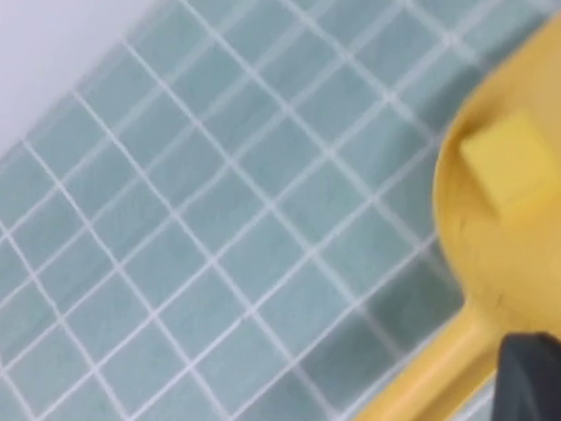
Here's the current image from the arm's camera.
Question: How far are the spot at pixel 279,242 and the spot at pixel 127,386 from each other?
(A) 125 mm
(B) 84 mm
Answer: A

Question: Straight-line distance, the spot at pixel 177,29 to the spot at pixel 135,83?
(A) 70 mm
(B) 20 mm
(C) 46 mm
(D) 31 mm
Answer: C

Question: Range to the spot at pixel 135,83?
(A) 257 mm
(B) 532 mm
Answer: B

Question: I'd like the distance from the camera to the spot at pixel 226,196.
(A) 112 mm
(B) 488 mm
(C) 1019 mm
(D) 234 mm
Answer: B

